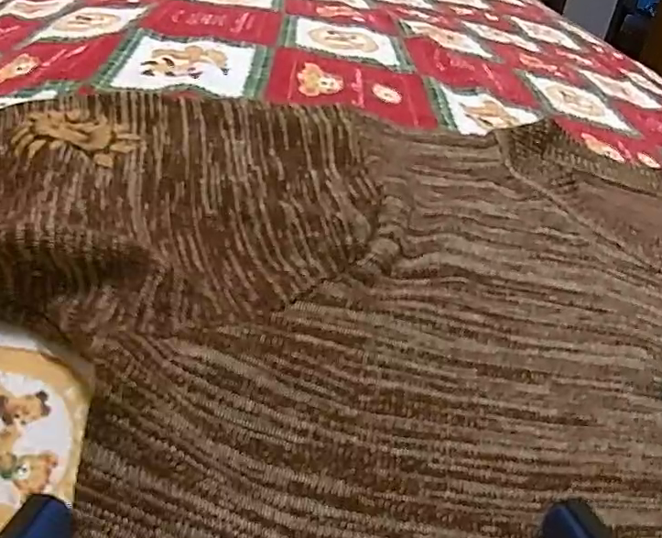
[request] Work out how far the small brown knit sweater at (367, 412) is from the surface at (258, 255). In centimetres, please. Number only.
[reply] 5.9
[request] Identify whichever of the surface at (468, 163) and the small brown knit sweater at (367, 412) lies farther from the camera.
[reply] surface at (468, 163)
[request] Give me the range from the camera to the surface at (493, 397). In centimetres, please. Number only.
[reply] 13.6
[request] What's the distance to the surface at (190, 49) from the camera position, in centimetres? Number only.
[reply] 32.1
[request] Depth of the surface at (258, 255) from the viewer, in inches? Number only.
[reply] 6.3
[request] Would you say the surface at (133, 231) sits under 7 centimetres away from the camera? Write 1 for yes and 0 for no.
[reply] 0
